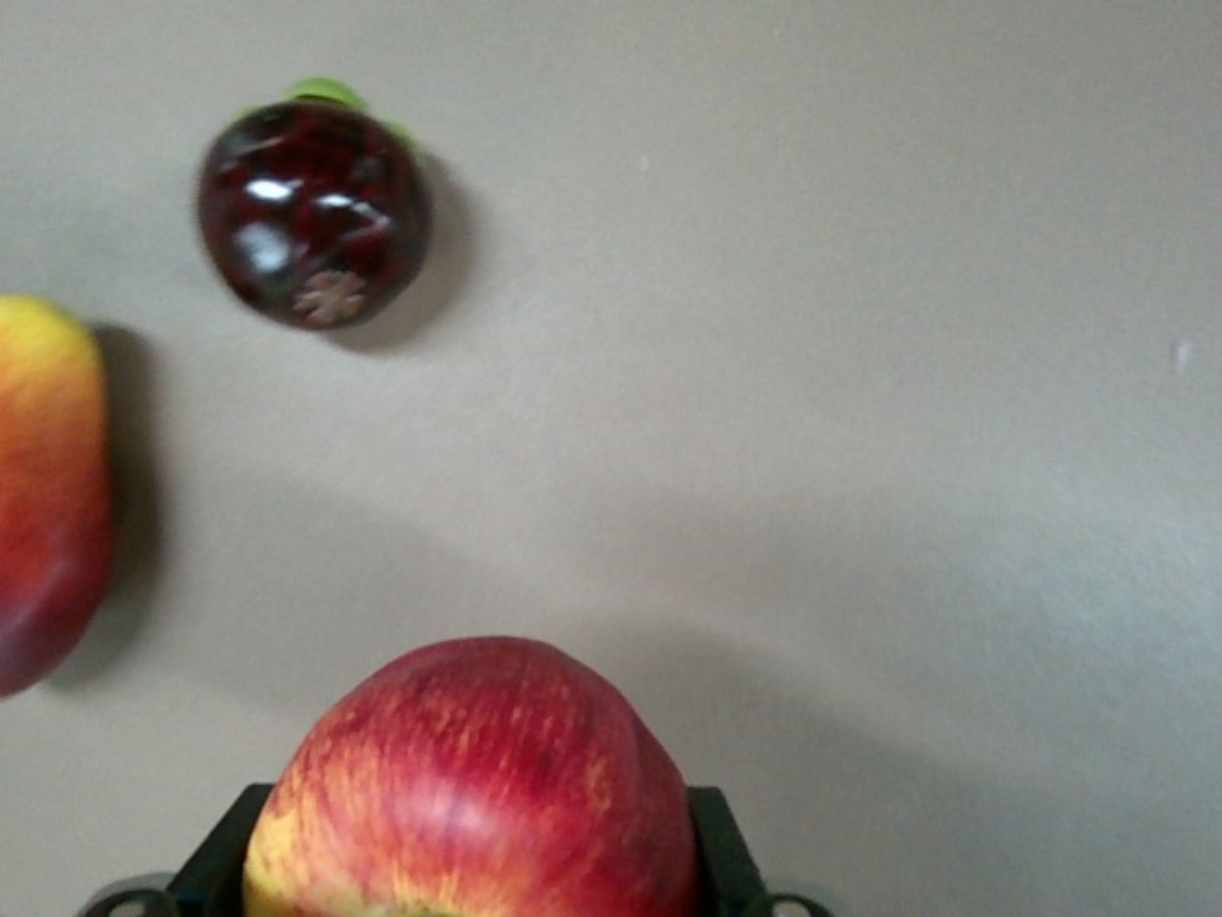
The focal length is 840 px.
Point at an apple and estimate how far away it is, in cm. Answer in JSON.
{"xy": [473, 855], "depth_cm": 10.7}
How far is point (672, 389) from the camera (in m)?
0.245
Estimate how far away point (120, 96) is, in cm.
26.0
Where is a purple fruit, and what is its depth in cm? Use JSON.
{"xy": [315, 200], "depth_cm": 20.3}
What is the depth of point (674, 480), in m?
0.247
